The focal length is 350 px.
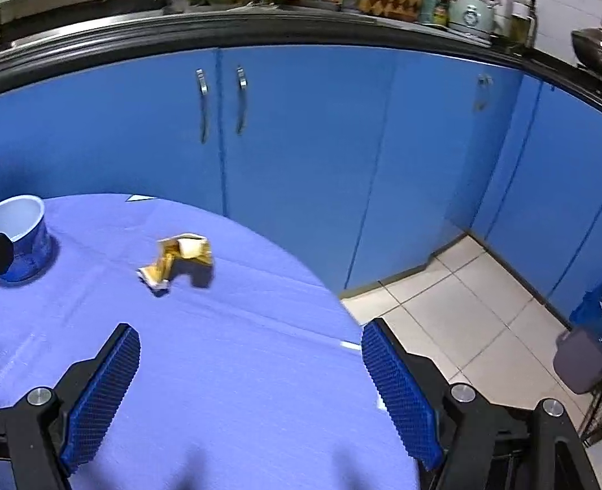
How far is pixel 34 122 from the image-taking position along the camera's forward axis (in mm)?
336

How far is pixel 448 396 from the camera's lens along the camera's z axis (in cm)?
7.6

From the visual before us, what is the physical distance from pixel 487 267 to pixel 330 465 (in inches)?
52.07

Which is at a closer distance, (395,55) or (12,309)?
(12,309)

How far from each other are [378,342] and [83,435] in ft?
0.295

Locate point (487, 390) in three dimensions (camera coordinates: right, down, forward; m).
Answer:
(0.570, 0.428, 0.863)

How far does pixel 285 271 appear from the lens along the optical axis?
1.029ft

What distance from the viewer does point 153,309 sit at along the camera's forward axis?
0.858 ft

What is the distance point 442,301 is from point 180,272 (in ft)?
3.381

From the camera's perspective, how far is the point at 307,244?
2.672 feet

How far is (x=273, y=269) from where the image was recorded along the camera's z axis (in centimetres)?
31.5

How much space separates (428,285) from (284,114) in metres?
0.862

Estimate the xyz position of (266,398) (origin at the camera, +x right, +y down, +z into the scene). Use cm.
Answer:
(-2.1, 10.5, 22.0)

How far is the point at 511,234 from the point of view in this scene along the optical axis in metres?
1.207

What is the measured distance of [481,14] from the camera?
3.295ft

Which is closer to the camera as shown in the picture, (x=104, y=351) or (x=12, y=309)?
(x=104, y=351)

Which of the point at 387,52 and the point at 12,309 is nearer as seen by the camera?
the point at 12,309
